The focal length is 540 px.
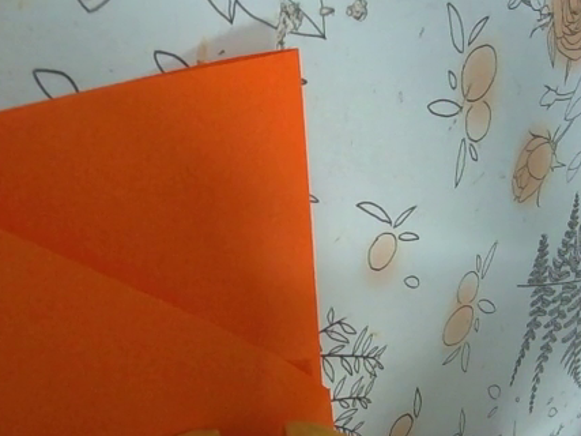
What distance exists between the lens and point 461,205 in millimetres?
125

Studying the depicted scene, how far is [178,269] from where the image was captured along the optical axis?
0.243 feet

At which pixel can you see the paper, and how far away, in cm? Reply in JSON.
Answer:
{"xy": [80, 278], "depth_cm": 6.5}

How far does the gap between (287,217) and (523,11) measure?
0.076 m

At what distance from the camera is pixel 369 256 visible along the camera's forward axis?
10.7cm

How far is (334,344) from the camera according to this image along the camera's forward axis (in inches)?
4.18

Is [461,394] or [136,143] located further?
[461,394]

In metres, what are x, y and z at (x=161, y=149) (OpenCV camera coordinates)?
(-0.017, -0.009, 0.068)

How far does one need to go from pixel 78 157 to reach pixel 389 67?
5.8 cm

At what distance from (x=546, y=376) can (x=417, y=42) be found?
5.59 inches

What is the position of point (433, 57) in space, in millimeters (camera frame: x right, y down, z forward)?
(26, -30, 105)

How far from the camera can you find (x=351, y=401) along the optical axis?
0.115m

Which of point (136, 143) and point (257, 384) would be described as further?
point (257, 384)

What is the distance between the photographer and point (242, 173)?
7.8 cm

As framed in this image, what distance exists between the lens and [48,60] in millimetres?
58

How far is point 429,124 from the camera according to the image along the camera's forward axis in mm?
109

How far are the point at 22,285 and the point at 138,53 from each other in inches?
1.23

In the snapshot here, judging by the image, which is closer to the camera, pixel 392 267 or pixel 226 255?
pixel 226 255
